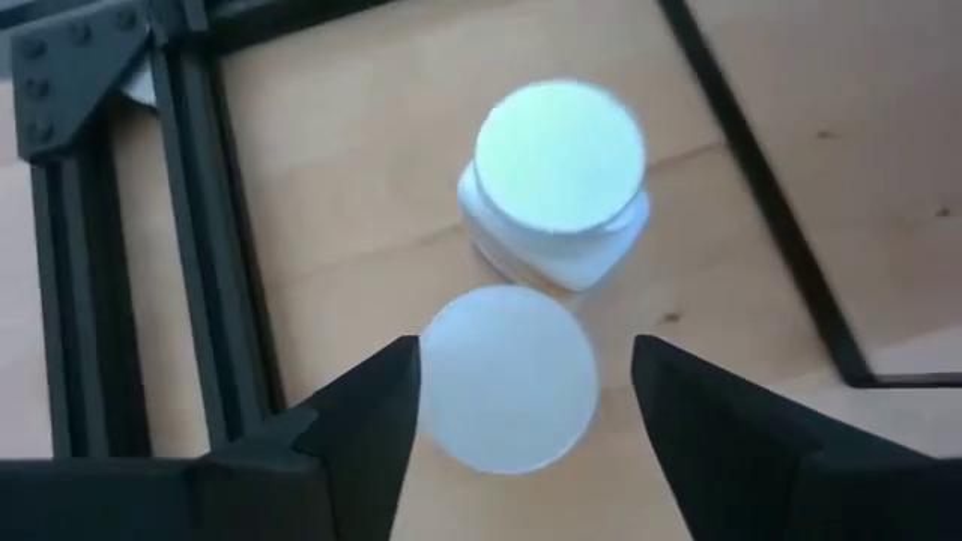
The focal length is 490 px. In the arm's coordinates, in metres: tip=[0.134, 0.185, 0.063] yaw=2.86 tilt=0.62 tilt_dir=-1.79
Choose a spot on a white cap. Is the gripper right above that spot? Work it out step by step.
White cap: at (510, 377)
Spot straight below the gripper: (528, 362)
Error right in the picture: about -0.004 m
Error up in the picture: about -0.003 m
Picture right, in the arm's axes = (cos(yaw), sin(yaw)) = (cos(2.86), sin(2.86)) = (-0.961, 0.278)
Picture up, in the arm's axes = (-sin(yaw), cos(yaw)) = (-0.278, -0.961)
Move = error right * picture right + error up * picture up = -0.004 * (-0.961, 0.278) + (-0.003) * (-0.278, -0.961) = (0.005, 0.002) m
Target = tip + move = (0.134, 0.185) + (0.005, 0.002) = (0.139, 0.187) m
Distance to move = sqrt(0.005^2 + 0.002^2) = 0.005 m
Lined up (within 0.02 m)? 0.005 < 0.02, so yes
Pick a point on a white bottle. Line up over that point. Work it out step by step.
White bottle: at (559, 167)
Spot straight below the gripper: (528, 362)
Error right in the picture: about 0.007 m
Error up in the picture: about 0.043 m
Picture right, in the arm's axes = (cos(yaw), sin(yaw)) = (cos(2.86), sin(2.86)) = (-0.961, 0.278)
Picture up, in the arm's axes = (-sin(yaw), cos(yaw)) = (-0.278, -0.961)
Move = error right * picture right + error up * picture up = 0.007 * (-0.961, 0.278) + 0.043 * (-0.278, -0.961) = (-0.019, -0.039) m
Target = tip + move = (0.134, 0.185) + (-0.019, -0.039) = (0.115, 0.146) m
Distance to move = sqrt((-0.019)^2 + (-0.039)^2) = 0.043 m
Lined up already (within 0.02 m)? 0.043 >= 0.02, so no
